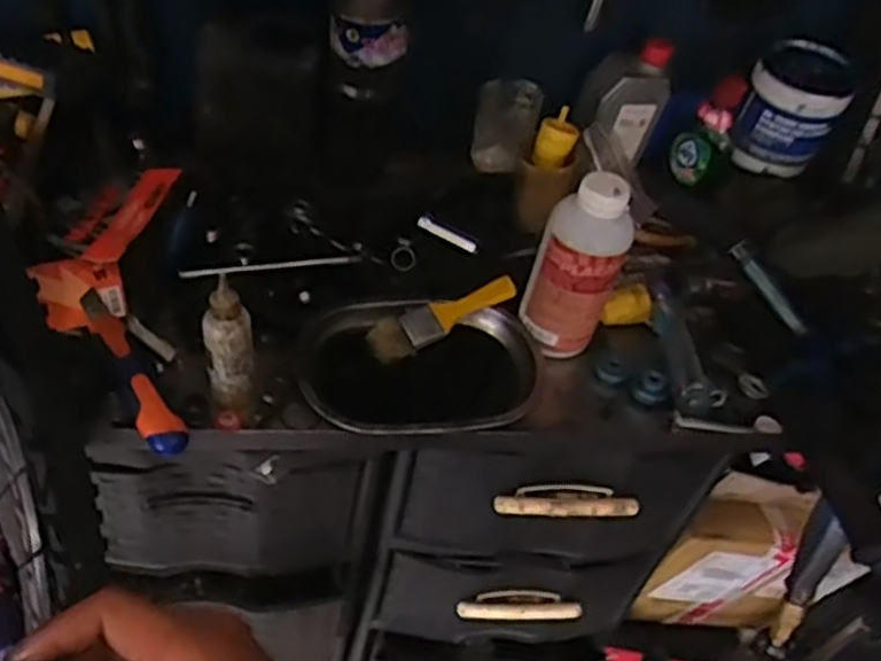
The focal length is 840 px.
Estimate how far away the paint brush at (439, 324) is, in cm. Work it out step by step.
Edges: (369, 347), (517, 291)
True size across the view ≈ 15.0 cm
Apparent size = sqrt((517 - 369)^2 + (347 - 291)^2) = 158 px
Distance from the camera = focal length * true size / apparent size = 840 * 15.0 / 158 = 79.7 cm
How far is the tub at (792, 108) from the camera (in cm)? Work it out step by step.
Edges: (817, 42), (768, 177)
True size across the view ≈ 15.6 cm
Apparent size = sqrt((817 - 768)^2 + (177 - 42)^2) = 144 px
Distance from the camera = focal length * true size / apparent size = 840 * 15.6 / 144 = 91.0 cm
